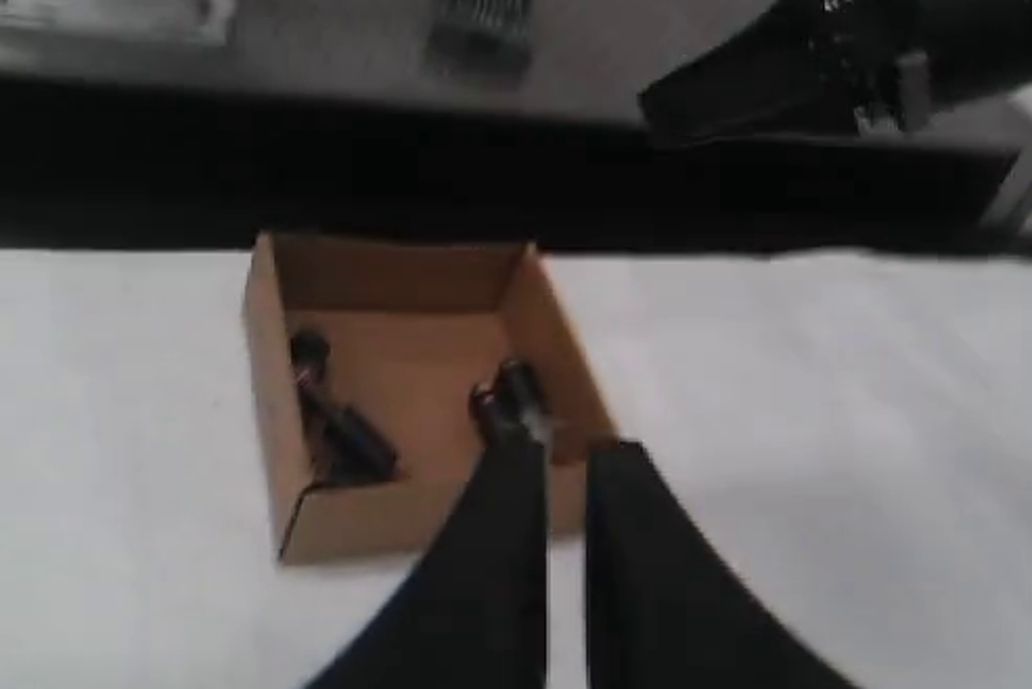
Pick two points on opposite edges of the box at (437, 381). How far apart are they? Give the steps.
Physical size ≈ 16.7 cm
Edges: (256, 402), (587, 364)
Apparent size = sqrt((587 - 256)^2 + (402 - 364)^2) = 333 px
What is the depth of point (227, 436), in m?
0.485
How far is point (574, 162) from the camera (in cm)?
71.1
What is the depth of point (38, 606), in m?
0.389
